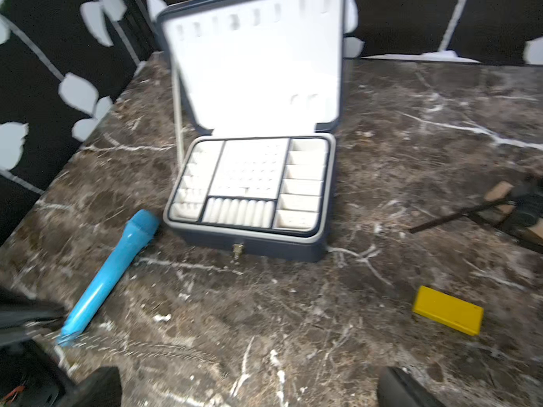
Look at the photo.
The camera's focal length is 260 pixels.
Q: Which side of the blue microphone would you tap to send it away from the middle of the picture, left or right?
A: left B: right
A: B
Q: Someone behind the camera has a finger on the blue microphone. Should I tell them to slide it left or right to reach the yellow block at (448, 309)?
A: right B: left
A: A
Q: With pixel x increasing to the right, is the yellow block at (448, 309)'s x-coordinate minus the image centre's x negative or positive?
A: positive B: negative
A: A
